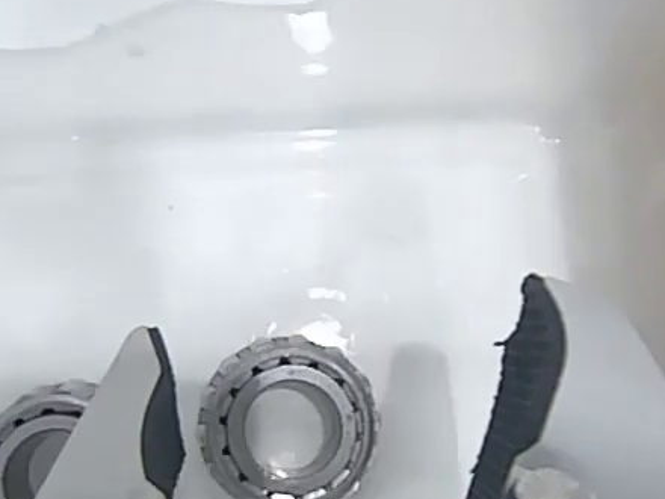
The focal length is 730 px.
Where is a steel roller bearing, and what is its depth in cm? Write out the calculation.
Location: (284, 431)
Edge pixels: (201, 397), (371, 456)
Apparent span = sqrt((371 - 201)^2 + (456 - 397)^2) = 180 px
True span: about 3.6 cm
Distance = focal length * true span / apparent span = 730 * 3.6 / 180 = 14.6 cm
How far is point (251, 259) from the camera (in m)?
0.163
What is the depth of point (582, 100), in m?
0.156
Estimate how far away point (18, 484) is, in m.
0.144
